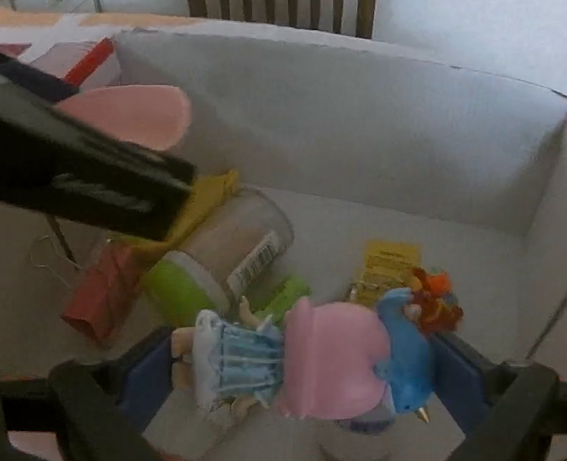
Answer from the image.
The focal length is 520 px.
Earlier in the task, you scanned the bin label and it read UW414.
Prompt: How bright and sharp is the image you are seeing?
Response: The image is rather dim and soft, with the dark part at the upper left especially blurry.

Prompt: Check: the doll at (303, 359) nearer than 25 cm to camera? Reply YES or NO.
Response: YES.

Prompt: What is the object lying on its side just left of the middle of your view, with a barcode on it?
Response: It is a cylindrical container with a green end.

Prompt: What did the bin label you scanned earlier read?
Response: The bin label read UW414.

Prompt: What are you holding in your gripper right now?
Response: A doll with blue hair

